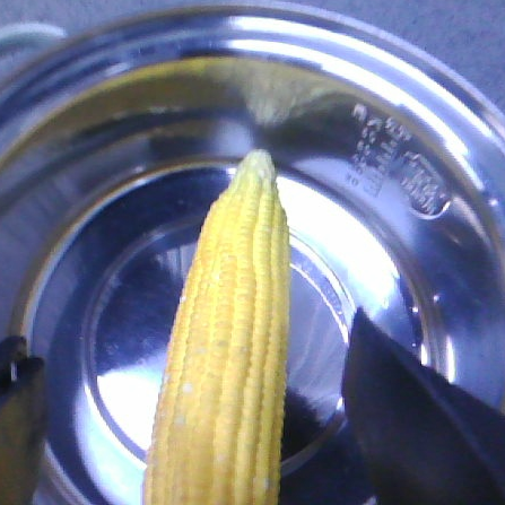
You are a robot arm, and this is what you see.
[request] How far is it, along the gripper's heading, from the fingertips to the corn seen at (214, 453), in centimeters? Answer in JSON.
[reply] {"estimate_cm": 5.5}
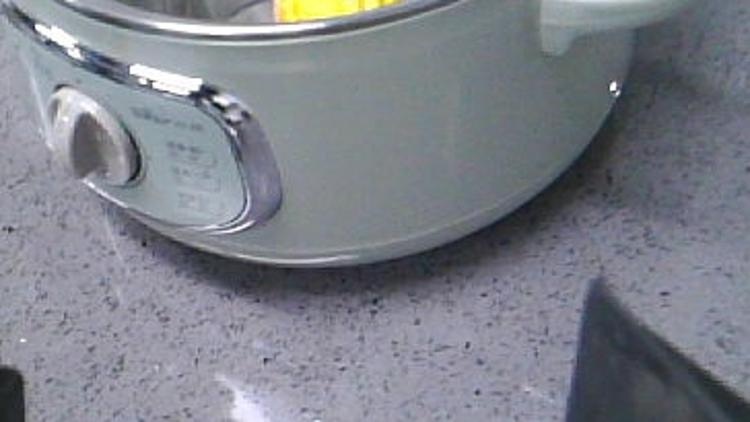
[request] How far is it, along the gripper's heading, from the fingertips to the pot side handle seen at (575, 11), in centimeters? Answer in JSON.
[reply] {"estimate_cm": 19.8}
